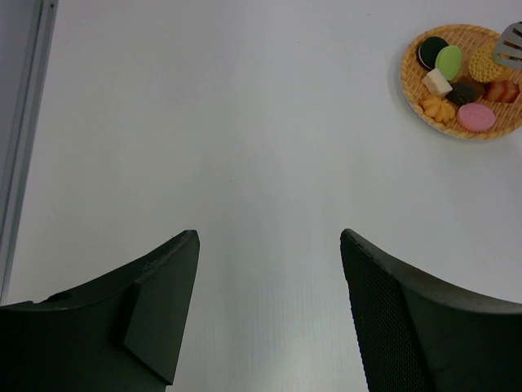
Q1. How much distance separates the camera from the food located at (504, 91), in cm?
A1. I'd say 40.0 cm.

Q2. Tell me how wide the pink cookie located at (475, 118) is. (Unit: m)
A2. Close to 0.042 m.

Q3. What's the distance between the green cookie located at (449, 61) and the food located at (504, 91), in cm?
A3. I'd say 7.8 cm.

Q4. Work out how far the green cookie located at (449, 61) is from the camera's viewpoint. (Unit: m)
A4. Looks like 0.411 m.

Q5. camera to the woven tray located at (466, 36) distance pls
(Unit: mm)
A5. Around 439 mm.

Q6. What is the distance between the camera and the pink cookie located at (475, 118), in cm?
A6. The camera is 39.8 cm from the pink cookie located at (475, 118).

